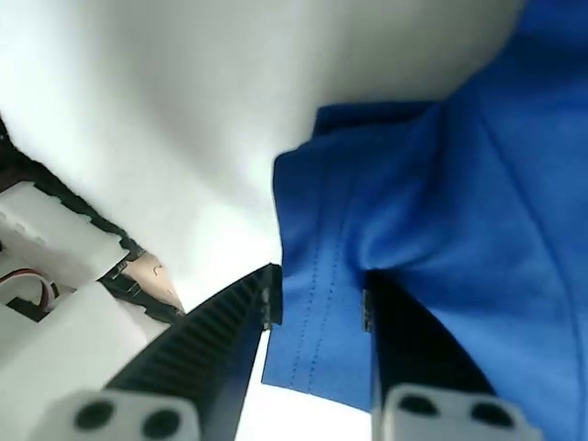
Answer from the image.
Could you estimate how far pixel (412, 391) is from the camera? The camera is 7.8 cm from pixel (412, 391).
What's the camera's distance to pixel (320, 52)? 7.8 cm.
Of pixel (50, 353) and pixel (244, 147), which one is farther from the camera? Pixel (50, 353), by depth.
Compared with pixel (273, 422), is pixel (271, 66) farther from the camera? No
What is the distance between the camera and pixel (156, 195)? 13.3 cm from the camera.
I'd like to know the distance between pixel (412, 391) and pixel (244, 147). It comes to 6.5 cm.
Distance of pixel (50, 353) relative to pixel (271, 66)? About 14.3 cm apart.
How far does pixel (320, 52) sit from pixel (156, 195)? I'd say 7.8 cm.
